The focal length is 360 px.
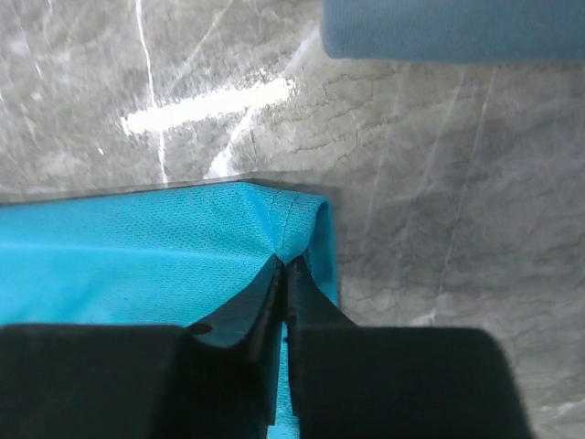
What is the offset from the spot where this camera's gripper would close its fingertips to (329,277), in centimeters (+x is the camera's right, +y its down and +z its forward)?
(1.8, 0.6, 0.0)

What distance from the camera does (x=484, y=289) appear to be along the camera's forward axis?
0.141 meters

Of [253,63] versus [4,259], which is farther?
[4,259]

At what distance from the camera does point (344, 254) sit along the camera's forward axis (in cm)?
14.8

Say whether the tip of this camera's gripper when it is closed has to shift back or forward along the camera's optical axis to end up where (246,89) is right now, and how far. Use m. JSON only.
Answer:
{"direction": "back", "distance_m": 0.018}

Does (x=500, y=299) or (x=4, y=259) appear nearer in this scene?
(x=500, y=299)

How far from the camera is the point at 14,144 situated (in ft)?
0.530

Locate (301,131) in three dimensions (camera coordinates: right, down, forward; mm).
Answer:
(0, -32, 133)

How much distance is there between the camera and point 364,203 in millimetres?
138

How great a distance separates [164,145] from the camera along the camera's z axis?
0.146 m

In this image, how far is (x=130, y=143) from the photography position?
14.9 centimetres

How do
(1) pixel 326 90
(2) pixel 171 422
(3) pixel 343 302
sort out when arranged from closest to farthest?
(2) pixel 171 422 → (1) pixel 326 90 → (3) pixel 343 302

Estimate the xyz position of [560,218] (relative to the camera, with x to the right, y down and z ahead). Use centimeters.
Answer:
(9.2, 0.0, 12.5)

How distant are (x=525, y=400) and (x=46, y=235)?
0.229 m

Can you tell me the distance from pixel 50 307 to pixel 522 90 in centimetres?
23.6

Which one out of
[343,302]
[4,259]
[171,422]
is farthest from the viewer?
[4,259]

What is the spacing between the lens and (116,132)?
0.488ft

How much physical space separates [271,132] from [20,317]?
7.13 inches

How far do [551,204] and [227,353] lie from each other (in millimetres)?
128

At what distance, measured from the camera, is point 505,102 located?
116 mm

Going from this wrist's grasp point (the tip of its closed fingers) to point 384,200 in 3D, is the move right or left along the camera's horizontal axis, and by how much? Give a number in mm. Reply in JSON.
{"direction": "right", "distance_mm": 37}

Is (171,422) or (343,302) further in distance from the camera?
(343,302)

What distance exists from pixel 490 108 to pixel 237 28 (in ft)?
0.296

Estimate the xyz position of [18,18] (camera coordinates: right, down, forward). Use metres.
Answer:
(-0.110, -0.078, 0.139)

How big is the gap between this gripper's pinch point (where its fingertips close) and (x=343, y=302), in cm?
3.1

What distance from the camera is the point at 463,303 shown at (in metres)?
0.145

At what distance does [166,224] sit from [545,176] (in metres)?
0.146
